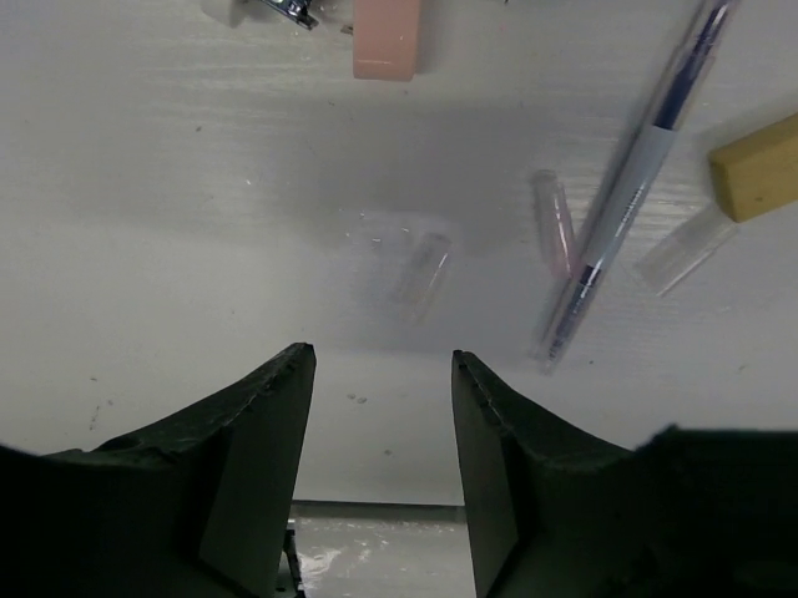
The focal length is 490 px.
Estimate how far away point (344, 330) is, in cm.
19.7
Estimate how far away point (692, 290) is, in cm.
18.1
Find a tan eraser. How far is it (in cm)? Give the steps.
Position in the image: (387, 24)
Edge pixels: (354, 40), (417, 40)
Size in pixels = 417 - 354 = 63 px
Actual size ≈ 1.5 cm
Distance from the camera = focal length × actual size / size in pixels = 490 × 1.5 / 63 = 11.7 cm
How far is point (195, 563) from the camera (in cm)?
7.1
